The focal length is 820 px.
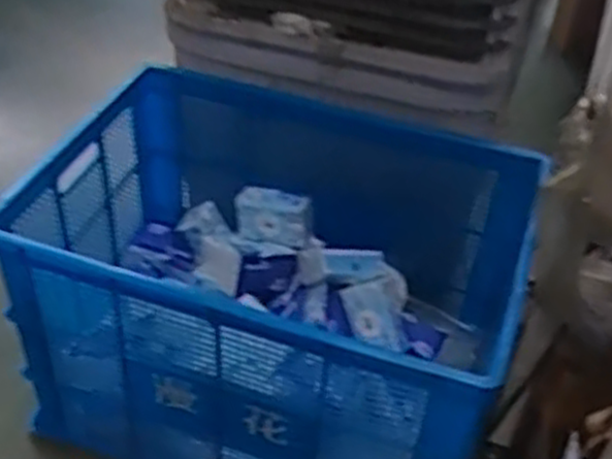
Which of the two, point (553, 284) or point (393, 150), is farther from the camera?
point (393, 150)

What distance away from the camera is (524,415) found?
4.315ft

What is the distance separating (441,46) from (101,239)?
2.268ft

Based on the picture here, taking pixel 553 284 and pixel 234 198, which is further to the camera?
pixel 234 198

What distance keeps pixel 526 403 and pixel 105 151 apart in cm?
83.1

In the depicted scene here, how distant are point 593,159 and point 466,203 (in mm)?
567

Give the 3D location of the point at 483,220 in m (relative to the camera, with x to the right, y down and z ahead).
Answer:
(0.330, -0.016, 1.553)

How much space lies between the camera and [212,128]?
1553 mm

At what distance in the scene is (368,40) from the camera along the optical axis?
1444 mm

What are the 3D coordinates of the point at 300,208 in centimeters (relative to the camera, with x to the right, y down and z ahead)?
(-1.0, -3.7, 152.7)

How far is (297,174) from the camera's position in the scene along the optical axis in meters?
1.63

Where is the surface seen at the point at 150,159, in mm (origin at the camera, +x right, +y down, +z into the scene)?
(-300, -134, 1580)

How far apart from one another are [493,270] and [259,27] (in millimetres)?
623

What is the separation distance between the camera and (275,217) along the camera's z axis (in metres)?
1.56

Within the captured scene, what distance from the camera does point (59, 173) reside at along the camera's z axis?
1276mm

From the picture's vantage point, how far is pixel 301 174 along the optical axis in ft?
5.35

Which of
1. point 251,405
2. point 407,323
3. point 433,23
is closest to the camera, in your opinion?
point 251,405

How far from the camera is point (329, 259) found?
1519mm

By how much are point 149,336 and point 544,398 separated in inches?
24.55

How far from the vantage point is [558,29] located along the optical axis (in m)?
2.70

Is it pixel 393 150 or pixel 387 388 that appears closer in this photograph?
pixel 387 388

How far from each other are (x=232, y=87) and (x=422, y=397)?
70.9 cm

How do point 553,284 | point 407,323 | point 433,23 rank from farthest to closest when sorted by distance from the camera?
point 407,323 > point 433,23 > point 553,284
